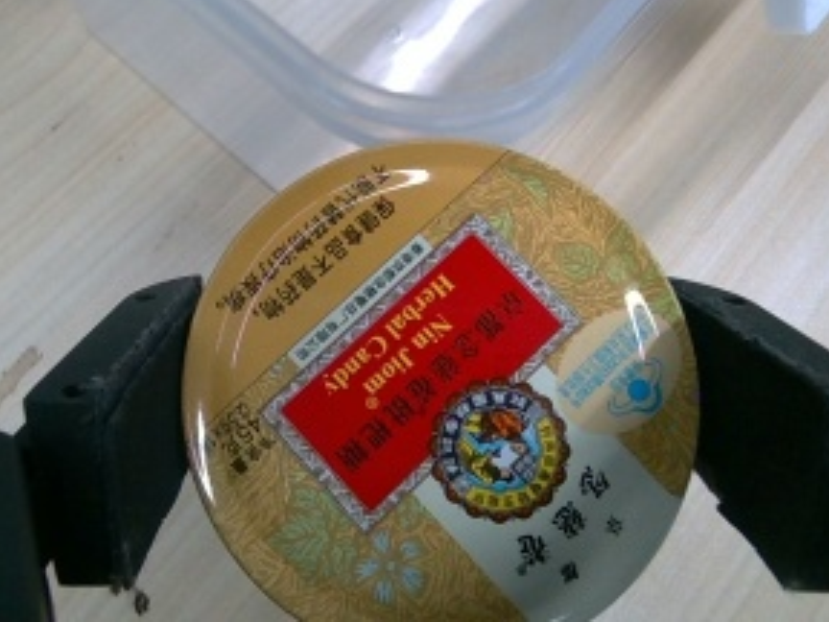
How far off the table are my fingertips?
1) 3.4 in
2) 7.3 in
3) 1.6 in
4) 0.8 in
1
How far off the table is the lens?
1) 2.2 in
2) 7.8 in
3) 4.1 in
2
